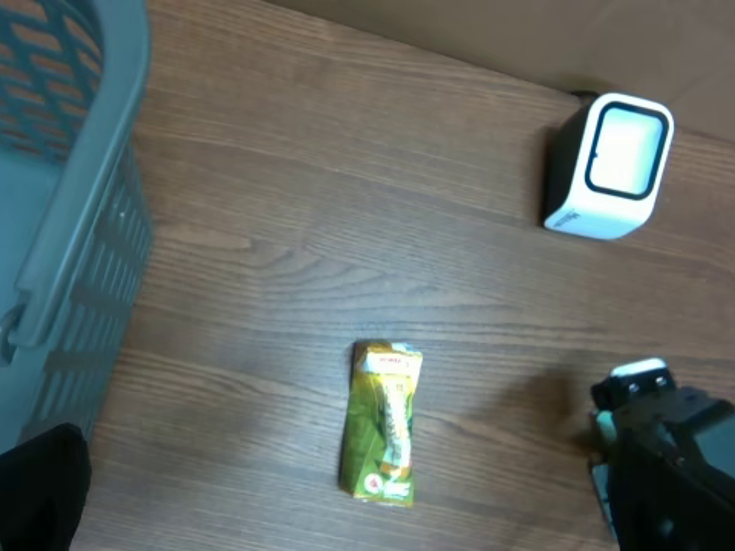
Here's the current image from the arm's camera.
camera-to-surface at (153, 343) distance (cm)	43.3
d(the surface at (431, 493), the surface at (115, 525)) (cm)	27.7
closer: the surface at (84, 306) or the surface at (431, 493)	surface at (84, 306)
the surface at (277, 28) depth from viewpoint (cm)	51.0
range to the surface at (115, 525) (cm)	40.3
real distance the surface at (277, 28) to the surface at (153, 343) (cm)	34.1
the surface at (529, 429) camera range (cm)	49.3
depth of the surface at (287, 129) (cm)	49.4
